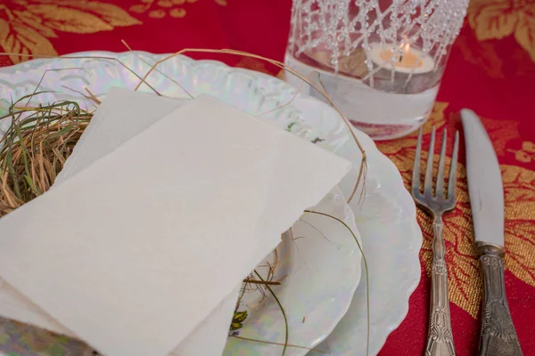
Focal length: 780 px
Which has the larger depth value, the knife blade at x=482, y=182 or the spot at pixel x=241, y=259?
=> the knife blade at x=482, y=182
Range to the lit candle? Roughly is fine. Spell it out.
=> forty-nine centimetres
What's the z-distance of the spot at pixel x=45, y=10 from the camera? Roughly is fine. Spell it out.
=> fifty-five centimetres
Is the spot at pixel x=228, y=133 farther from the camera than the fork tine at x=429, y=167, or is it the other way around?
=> the fork tine at x=429, y=167
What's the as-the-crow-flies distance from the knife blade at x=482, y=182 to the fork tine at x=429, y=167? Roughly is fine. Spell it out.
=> three centimetres
